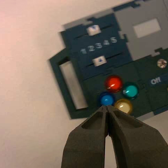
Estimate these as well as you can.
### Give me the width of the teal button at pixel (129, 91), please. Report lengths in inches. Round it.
1 inch

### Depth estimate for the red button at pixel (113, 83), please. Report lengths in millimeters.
269 millimeters

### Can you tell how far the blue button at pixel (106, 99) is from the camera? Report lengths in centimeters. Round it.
27 centimeters

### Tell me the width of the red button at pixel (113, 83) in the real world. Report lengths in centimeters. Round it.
3 centimeters

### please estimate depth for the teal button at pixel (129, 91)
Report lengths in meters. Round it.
0.27 meters

